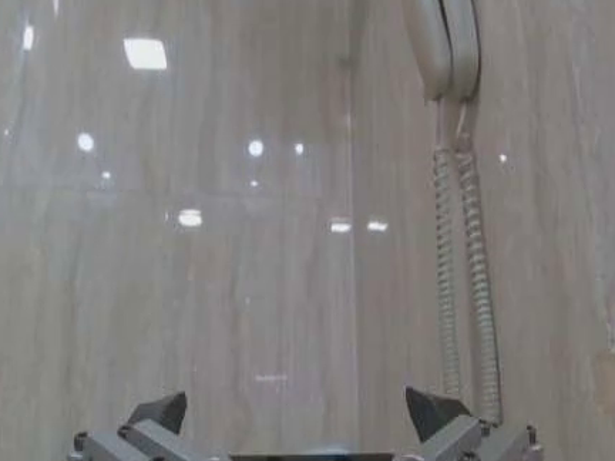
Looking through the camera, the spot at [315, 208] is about 47 in away.
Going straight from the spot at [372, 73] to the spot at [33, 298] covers 35 in.
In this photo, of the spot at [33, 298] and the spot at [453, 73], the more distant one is the spot at [33, 298].
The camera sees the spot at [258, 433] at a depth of 41 in.
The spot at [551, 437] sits 13 in from the camera.
